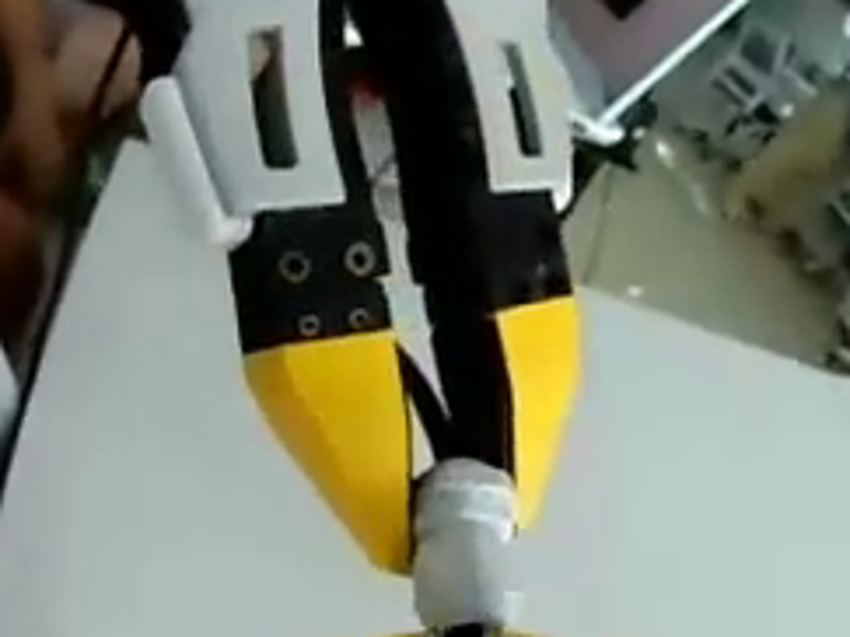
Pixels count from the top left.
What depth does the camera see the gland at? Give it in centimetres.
about 12 cm
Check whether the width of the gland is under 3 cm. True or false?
true
